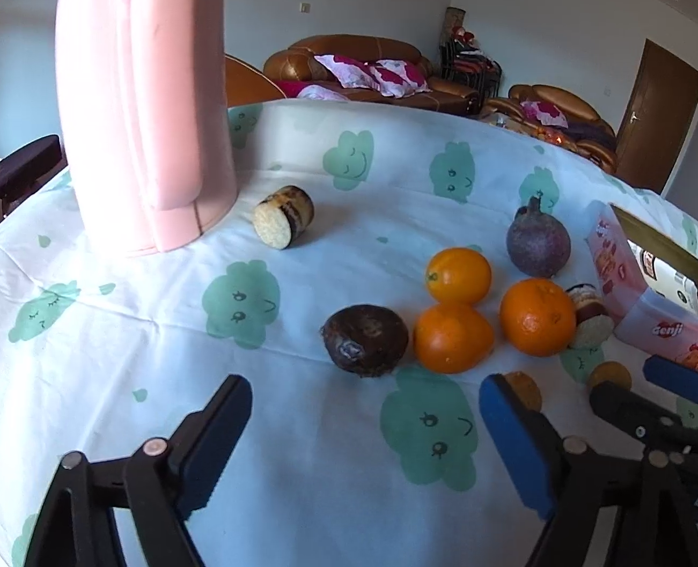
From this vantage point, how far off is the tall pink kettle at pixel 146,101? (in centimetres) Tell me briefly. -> That's 10.2 centimetres.
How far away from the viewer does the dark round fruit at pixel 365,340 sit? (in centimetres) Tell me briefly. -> Looks like 13.6 centimetres.
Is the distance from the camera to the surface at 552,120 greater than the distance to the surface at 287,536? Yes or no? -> Yes
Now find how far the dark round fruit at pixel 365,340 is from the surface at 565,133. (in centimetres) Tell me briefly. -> 361.7 centimetres or so.
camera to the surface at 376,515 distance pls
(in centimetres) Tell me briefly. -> Roughly 10.2 centimetres from the viewpoint.
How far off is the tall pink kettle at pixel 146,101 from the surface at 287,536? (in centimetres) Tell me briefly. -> The distance is about 18.0 centimetres.
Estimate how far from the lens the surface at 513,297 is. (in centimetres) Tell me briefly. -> Somewhere near 16.2 centimetres.
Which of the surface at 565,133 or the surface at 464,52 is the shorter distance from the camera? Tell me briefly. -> Should be the surface at 565,133.
